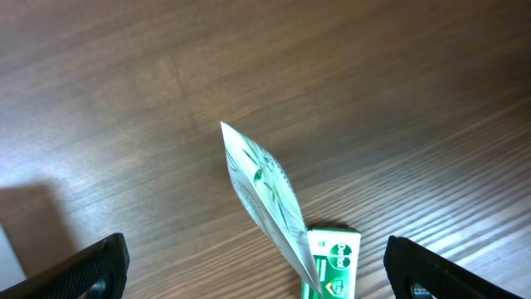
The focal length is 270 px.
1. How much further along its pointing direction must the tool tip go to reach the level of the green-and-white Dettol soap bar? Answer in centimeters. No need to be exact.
15
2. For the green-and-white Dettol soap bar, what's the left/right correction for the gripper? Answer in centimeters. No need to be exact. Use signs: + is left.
-7
